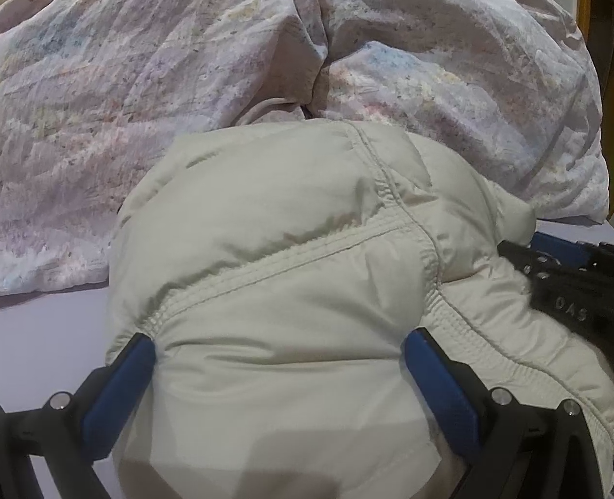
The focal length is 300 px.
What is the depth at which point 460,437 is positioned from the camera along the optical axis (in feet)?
0.220

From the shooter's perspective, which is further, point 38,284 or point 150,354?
point 38,284

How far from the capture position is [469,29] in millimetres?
201

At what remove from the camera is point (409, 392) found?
10.5 cm

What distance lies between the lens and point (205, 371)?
10.3 cm

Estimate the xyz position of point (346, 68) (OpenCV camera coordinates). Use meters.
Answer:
(0.038, -0.162, 0.232)

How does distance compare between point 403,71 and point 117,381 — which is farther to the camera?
point 403,71

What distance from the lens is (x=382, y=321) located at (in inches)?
4.68

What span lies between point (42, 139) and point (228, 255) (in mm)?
195

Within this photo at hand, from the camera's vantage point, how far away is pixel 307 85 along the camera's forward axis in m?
0.242

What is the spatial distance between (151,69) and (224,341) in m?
0.199

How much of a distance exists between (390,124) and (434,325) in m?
0.173

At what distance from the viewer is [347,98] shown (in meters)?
0.235

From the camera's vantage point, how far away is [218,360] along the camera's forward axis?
104 mm

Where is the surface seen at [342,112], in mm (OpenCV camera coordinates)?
(32, -119, 242)

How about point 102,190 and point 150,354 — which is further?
point 102,190

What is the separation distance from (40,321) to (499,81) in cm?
49.5

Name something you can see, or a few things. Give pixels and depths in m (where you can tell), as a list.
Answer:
- rumpled pink-flecked duvet (89, 107): 0.160 m
- jacket (284, 277)
